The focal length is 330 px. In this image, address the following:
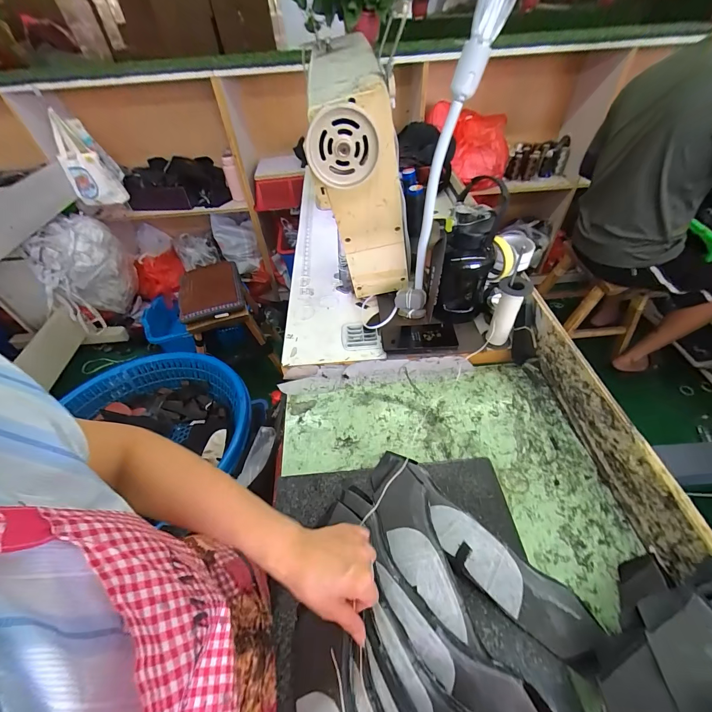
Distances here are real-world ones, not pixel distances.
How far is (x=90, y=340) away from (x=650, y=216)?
2.624m

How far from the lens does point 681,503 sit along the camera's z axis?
1.322 feet

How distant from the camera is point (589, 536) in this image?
467mm

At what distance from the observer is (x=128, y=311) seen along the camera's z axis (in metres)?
1.880

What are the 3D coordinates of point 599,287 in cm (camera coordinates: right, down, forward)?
(97.1, -27.2, 130.1)

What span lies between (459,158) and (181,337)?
1599 mm

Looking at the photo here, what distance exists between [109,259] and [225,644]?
1.895 meters

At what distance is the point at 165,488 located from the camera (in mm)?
314

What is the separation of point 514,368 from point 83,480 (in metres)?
0.690

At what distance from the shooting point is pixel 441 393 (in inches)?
25.44

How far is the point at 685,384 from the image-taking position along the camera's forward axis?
154.5 centimetres

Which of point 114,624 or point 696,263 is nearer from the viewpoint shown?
point 114,624

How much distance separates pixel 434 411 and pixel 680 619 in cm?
37.8

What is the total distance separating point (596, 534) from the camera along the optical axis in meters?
0.470

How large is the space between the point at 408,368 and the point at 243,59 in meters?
1.505

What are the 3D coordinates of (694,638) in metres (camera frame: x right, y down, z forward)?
(0.309, 0.258, 0.298)

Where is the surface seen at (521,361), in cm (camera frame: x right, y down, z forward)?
(35.0, 1.2, 68.6)

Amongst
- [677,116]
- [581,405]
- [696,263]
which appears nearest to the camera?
[581,405]

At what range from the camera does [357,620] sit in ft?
1.116

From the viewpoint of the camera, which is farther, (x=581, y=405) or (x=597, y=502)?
(x=581, y=405)

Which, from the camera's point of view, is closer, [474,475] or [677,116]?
[474,475]

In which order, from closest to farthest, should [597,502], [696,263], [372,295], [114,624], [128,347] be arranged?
[114,624], [597,502], [372,295], [696,263], [128,347]

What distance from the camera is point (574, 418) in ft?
1.895
